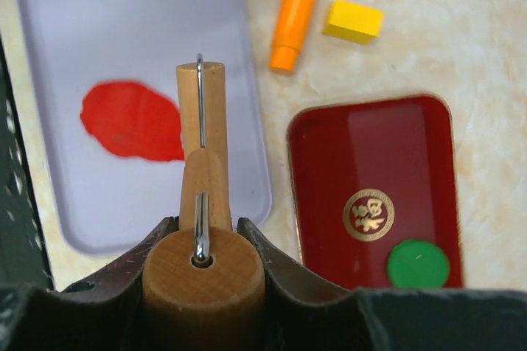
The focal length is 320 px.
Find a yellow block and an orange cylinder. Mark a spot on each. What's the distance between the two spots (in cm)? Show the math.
Yellow block: at (354, 20), depth ≈ 30.4 cm
Orange cylinder: at (287, 22), depth ≈ 30.2 cm
Offset in the image plane ≈ 6.5 cm
Depth offset = 30.4 - 30.2 = 0.2 cm
Total distance = √(offset in the image plane² + depth offset²) = √(6.5² + 0.2²) = 6.5 cm
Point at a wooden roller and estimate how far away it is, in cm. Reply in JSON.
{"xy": [204, 301], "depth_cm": 7.4}
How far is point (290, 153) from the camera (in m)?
0.329
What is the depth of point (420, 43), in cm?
33.1
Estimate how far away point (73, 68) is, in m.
0.327
